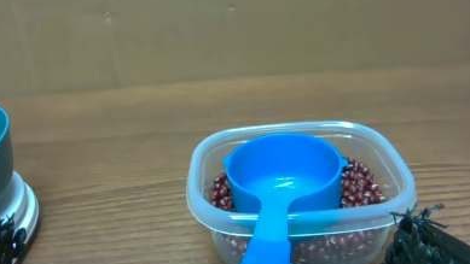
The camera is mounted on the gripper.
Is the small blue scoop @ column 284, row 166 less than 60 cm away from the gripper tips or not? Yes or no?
Yes

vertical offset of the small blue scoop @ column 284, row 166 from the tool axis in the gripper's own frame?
Down: 12.9 cm

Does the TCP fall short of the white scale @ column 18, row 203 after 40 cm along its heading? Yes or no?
No

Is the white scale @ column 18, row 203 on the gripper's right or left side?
Left

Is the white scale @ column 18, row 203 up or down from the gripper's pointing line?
Down

